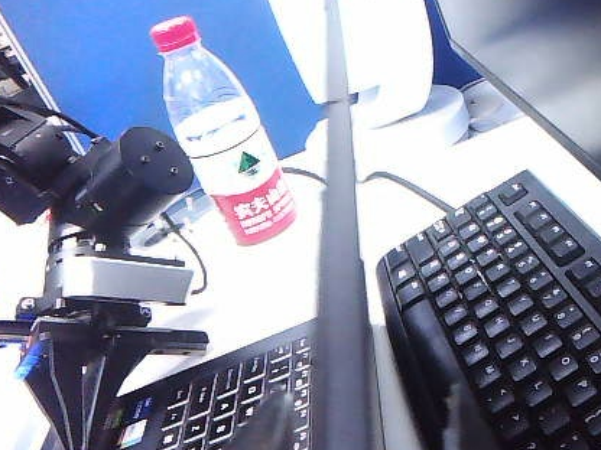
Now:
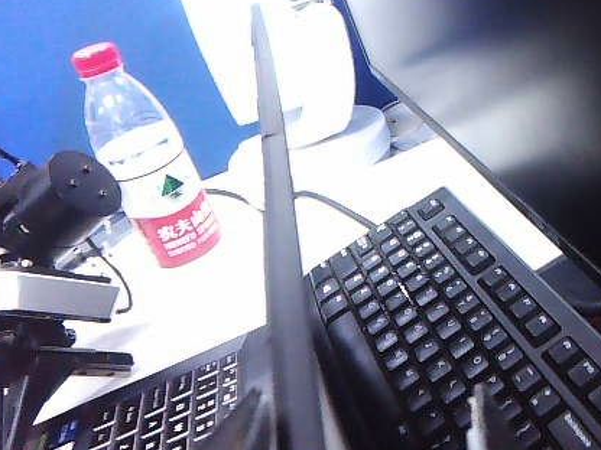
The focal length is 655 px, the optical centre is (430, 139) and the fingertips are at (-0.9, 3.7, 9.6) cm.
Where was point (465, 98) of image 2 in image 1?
[555, 75]
